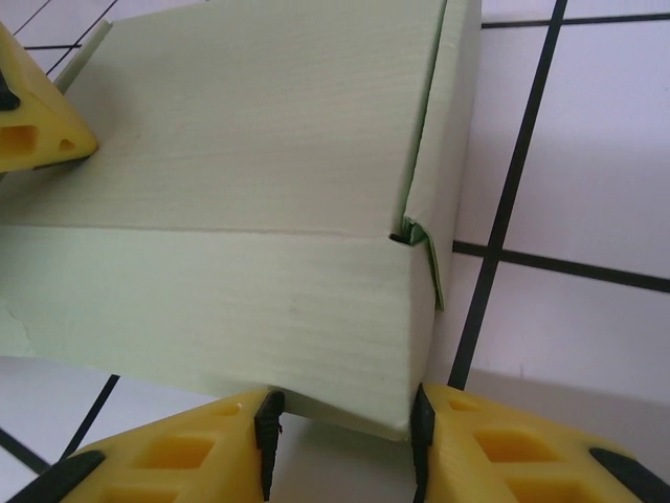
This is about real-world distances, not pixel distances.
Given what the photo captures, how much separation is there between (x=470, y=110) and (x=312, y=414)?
0.11m

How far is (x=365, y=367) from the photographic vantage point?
8.3 centimetres

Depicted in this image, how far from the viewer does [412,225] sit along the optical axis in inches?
3.19

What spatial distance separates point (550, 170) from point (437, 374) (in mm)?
69

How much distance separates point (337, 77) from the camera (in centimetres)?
11.0

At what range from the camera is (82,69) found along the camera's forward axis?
0.16 m

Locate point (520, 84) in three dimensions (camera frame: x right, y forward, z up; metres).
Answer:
(0.064, 0.140, 0.059)

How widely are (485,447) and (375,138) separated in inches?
2.59

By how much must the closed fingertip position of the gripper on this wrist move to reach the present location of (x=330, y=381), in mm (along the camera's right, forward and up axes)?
(-3, -7, 8)

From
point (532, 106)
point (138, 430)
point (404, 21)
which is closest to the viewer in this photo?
point (138, 430)

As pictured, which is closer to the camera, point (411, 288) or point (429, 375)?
point (411, 288)

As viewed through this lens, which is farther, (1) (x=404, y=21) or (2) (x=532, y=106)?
(2) (x=532, y=106)

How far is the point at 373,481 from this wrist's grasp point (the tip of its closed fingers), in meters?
0.02

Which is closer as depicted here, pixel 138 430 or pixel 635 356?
pixel 138 430

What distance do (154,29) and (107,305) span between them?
11.6 centimetres

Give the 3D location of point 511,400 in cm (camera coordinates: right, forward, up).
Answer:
(4.0, 9.4, -3.3)

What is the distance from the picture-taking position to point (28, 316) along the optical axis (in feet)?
0.40

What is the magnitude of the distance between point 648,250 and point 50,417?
0.586ft

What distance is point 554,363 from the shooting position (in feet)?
0.31

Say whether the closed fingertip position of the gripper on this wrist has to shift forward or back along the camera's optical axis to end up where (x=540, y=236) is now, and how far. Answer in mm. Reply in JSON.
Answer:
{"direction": "forward", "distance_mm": 18}

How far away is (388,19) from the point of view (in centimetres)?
11.5

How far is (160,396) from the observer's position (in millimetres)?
123

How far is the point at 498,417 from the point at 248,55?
12.3 cm

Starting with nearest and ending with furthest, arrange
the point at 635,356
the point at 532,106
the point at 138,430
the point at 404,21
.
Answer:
the point at 138,430, the point at 635,356, the point at 404,21, the point at 532,106

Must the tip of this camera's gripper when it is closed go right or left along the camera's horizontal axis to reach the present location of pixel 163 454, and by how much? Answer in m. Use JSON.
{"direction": "left", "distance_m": 0.031}

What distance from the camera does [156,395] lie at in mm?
123

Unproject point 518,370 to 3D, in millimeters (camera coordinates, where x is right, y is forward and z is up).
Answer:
(43, 96, -27)
